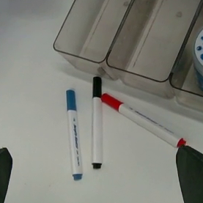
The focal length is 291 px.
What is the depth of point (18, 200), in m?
0.393
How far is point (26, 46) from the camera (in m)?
0.461
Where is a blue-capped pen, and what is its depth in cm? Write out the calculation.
Location: (73, 132)
Opposite edges: (70, 89), (77, 180)
Size in pixels = sqrt((77 - 70)^2 + (180 - 89)^2) = 91 px
True size: about 12.3 cm
Depth = focal length * true size / size in pixels = 291 * 12.3 / 91 = 39.3 cm
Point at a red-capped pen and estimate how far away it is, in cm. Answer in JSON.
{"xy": [142, 120], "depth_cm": 35.5}
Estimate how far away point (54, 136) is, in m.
0.400
